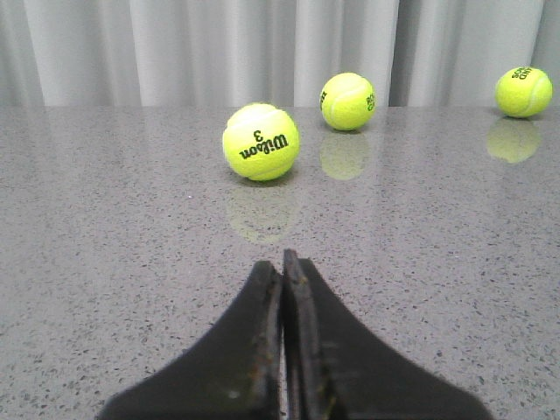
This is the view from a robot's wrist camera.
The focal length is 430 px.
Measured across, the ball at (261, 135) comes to 6.4 centimetres.
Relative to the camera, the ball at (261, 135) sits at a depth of 34.9 centimetres.
